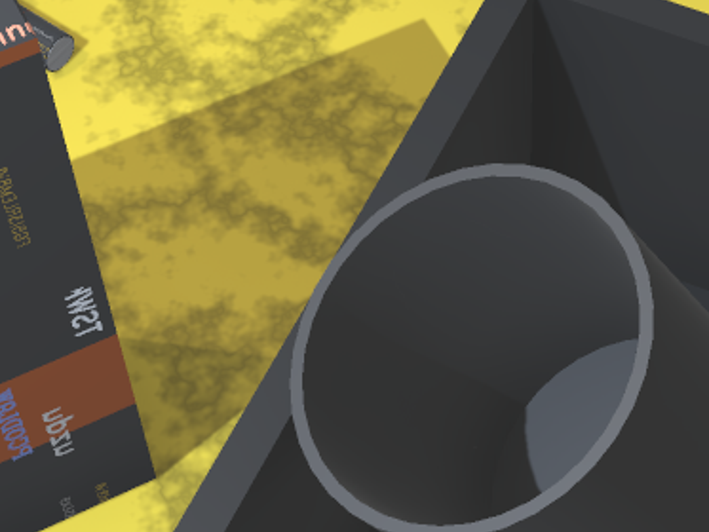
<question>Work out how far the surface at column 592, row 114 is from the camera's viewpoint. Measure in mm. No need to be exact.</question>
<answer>641</answer>
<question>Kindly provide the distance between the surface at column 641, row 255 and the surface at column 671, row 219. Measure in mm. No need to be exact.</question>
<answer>220</answer>
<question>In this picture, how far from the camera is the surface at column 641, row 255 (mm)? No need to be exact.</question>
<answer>448</answer>
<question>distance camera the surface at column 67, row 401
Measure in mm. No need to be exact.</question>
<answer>609</answer>
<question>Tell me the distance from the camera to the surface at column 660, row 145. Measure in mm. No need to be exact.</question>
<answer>637</answer>
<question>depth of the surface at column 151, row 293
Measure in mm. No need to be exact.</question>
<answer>701</answer>
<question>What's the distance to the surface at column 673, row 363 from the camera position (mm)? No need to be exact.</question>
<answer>449</answer>
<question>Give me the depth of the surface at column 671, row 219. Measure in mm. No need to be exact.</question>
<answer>664</answer>
